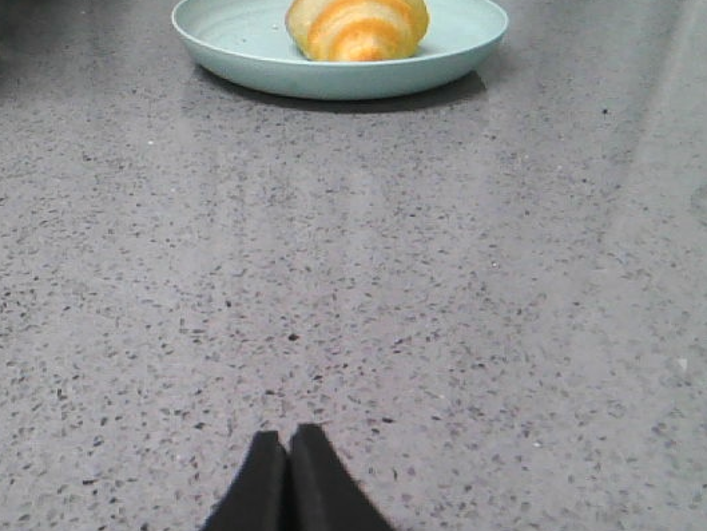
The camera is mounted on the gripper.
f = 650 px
Prompt: Is the plate at [246, 39] less than 20 inches away from the gripper tips or not? (yes/no)
Response: yes

